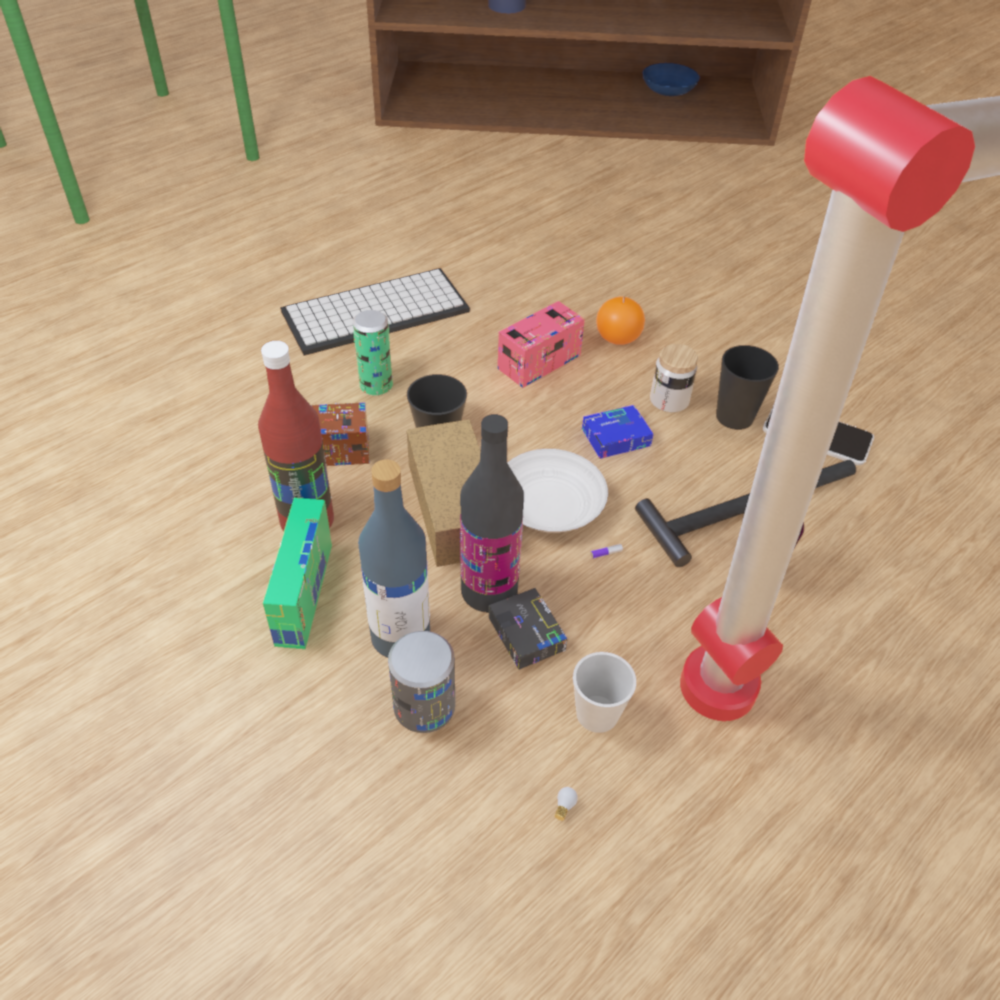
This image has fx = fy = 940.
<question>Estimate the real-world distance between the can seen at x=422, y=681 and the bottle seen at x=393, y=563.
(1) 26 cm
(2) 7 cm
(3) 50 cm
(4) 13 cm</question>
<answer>4</answer>
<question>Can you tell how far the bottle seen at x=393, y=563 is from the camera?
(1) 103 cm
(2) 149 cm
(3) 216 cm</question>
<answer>1</answer>
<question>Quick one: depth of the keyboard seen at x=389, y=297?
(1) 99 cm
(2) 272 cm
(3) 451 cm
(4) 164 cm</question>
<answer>4</answer>
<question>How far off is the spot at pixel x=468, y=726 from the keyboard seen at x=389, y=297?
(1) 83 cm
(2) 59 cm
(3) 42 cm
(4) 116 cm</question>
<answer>1</answer>
